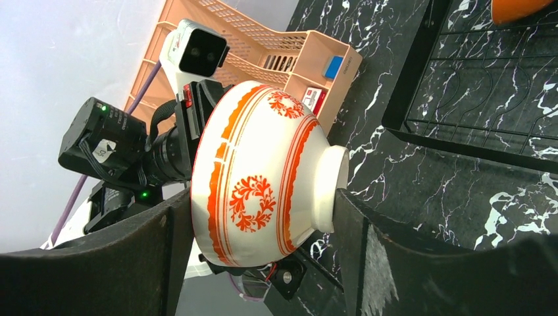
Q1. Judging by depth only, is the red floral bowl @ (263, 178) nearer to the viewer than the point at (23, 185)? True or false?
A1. True.

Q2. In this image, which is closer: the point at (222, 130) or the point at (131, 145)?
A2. point at (222, 130)

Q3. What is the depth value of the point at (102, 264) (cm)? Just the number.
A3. 6.7

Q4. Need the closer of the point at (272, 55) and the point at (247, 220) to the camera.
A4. point at (247, 220)

